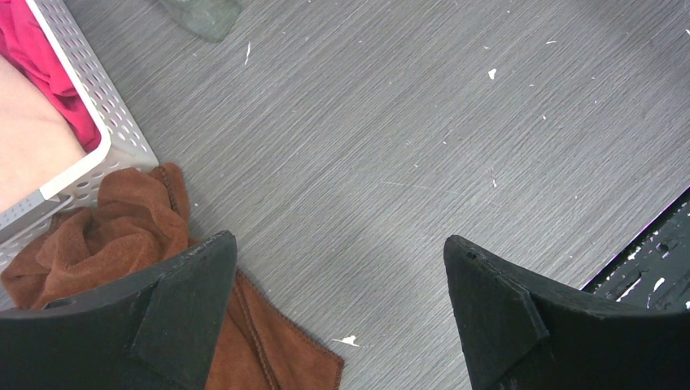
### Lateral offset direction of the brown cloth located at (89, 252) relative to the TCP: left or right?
left

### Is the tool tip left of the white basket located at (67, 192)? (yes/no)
no

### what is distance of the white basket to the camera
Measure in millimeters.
277 millimeters

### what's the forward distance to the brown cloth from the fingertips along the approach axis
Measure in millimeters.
58 millimeters

